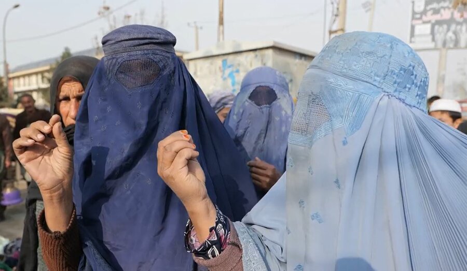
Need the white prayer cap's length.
0.17 m
